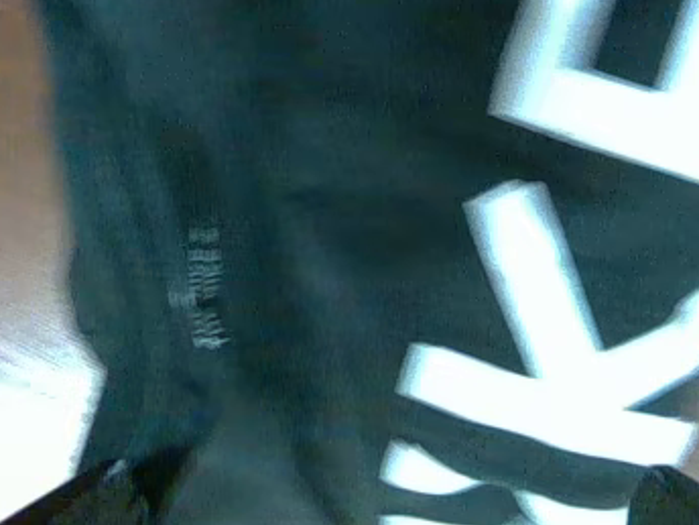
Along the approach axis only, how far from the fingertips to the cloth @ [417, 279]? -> around 0.076 metres
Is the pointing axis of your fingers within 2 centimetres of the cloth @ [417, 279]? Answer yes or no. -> yes
